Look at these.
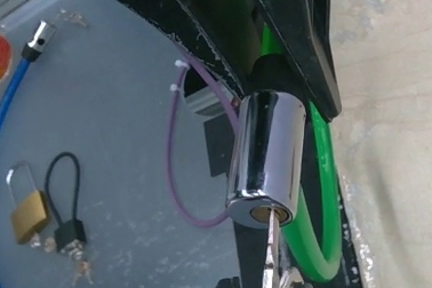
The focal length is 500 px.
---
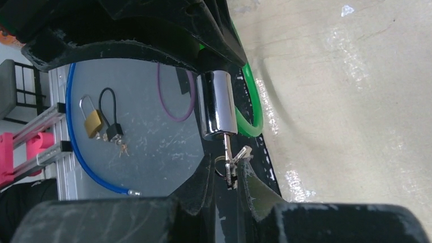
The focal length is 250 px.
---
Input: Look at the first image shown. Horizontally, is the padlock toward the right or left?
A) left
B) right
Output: A
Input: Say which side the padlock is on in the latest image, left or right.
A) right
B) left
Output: B
